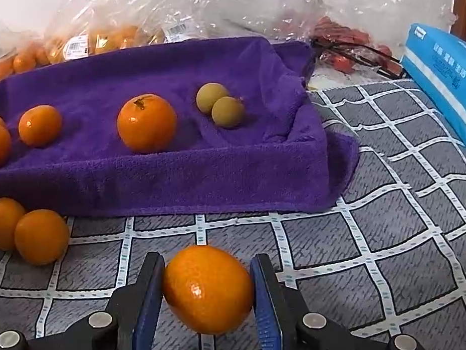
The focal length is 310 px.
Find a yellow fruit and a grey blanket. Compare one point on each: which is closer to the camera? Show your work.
Yellow fruit: pixel (211, 92), depth ≈ 23.7 cm
Grey blanket: pixel (411, 214), depth ≈ 14.8 cm
Depths: 14.8 < 23.7
Closer: grey blanket
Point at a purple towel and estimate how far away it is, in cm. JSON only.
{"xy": [280, 162], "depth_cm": 16.0}
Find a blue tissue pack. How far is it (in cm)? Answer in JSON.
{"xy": [461, 71], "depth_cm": 18.1}
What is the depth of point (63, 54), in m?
0.406
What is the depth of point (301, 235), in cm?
15.8
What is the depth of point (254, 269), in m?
0.109
